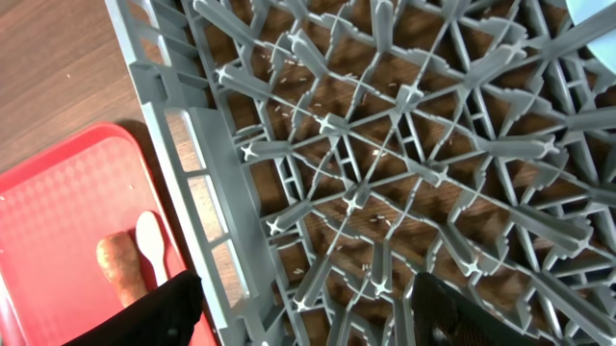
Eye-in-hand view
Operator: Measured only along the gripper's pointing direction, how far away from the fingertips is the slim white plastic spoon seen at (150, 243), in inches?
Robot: 7.7 in
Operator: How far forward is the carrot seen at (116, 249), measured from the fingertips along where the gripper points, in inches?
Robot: 7.2 in
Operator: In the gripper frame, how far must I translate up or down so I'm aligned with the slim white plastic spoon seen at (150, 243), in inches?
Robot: Down 5.3 in
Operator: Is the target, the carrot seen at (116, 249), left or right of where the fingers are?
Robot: Left
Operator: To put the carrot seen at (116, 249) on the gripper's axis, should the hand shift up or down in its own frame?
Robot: Down
